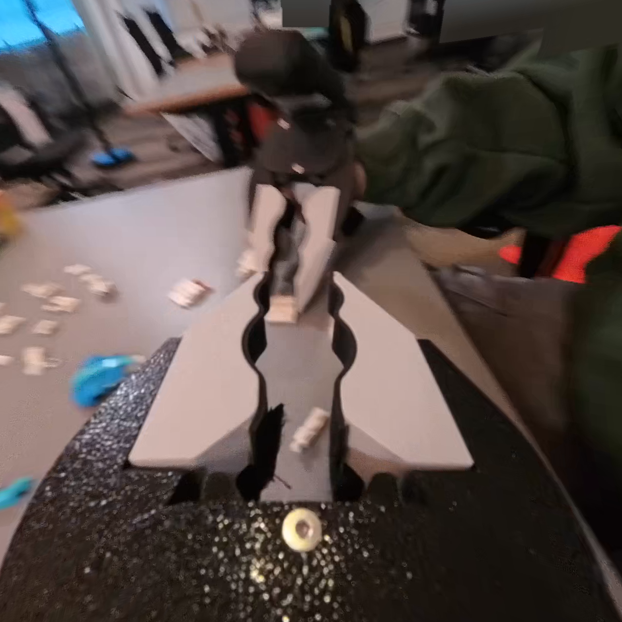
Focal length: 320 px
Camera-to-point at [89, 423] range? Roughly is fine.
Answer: 0.07 m.
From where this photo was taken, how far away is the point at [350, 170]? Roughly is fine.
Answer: It's roughly 0.25 m from the lens.
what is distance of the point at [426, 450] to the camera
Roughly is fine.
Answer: Approximately 0.07 m.
